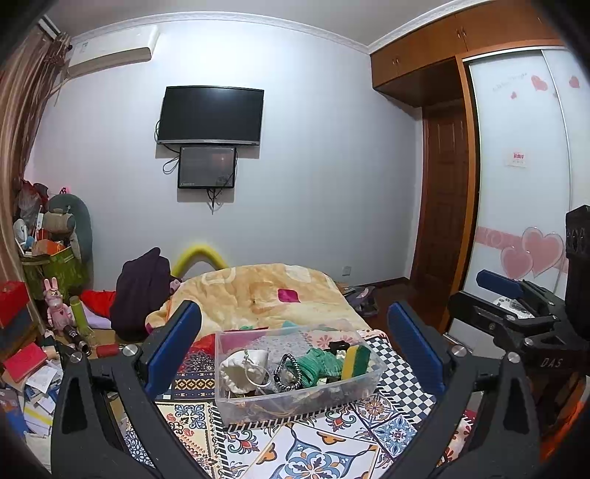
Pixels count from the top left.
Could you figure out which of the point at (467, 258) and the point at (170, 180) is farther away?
Probably the point at (170, 180).
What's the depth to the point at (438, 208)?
Estimated at 1.944 m.
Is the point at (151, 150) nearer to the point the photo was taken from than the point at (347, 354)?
Nope
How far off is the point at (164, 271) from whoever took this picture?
Depth: 0.878 m.
